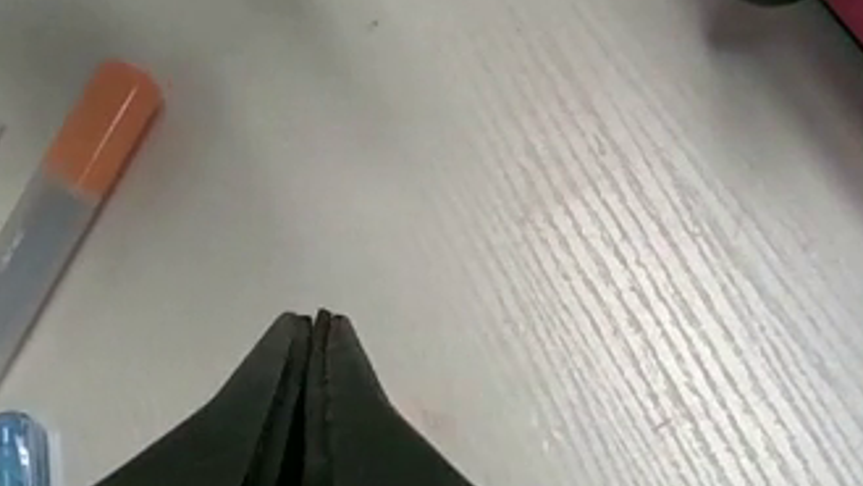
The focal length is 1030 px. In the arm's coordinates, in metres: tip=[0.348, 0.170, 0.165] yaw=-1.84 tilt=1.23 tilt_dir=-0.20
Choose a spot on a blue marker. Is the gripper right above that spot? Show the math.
Blue marker: at (9, 461)
Spot straight below the gripper: (443, 460)
Offset right in the image ≈ -0.130 m
Offset up in the image ≈ 0.001 m
Image right, in the arm's axes = (cos(yaw), sin(yaw)) = (cos(-1.84), sin(-1.84)) = (-0.266, -0.964)
Image up, in the arm's axes = (-sin(yaw), cos(yaw)) = (0.964, -0.266)
Move = offset right × image right + offset up × image up = -0.130 × (-0.266, -0.964) + 0.001 × (0.964, -0.266) = (0.036, 0.125) m
New position = tip + move = (0.348, 0.170) + (0.036, 0.125) = (0.384, 0.295) m
Distance to move = √(0.036² + 0.125²) = 0.130 m
Lined up (within 0.02 m)? 0.130 ≥ 0.02, so no
